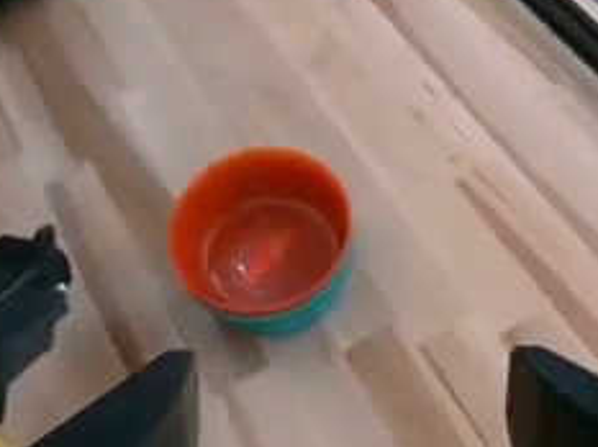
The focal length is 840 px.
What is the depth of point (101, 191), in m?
0.660
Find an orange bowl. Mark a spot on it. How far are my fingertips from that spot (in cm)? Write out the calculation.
Where the fingertips would meet: at (366, 382), depth ≈ 10.9 cm
Orange bowl: at (260, 214), depth ≈ 60.9 cm
Forward = object depth - fingertip depth = 60.9 - 10.9 = 50.0 cm
Right of the fingertips ≈ -2.9 cm
Down from the fingertips ≈ -3.8 cm
Distance = √(forward² + right² + down²) = √(50.0² + (-2.9)² + (-3.8)²) = 50.2 cm
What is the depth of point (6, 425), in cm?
57.4
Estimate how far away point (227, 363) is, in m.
0.569
